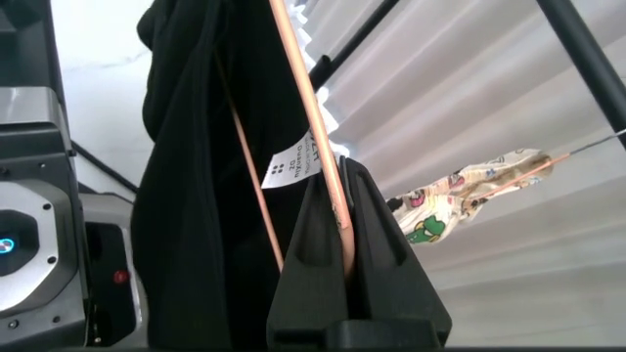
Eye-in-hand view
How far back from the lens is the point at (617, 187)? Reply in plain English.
It's 84.0 cm away.
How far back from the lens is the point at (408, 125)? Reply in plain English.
It's 142.9 cm away.
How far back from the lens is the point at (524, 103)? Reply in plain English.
It's 101.6 cm away.
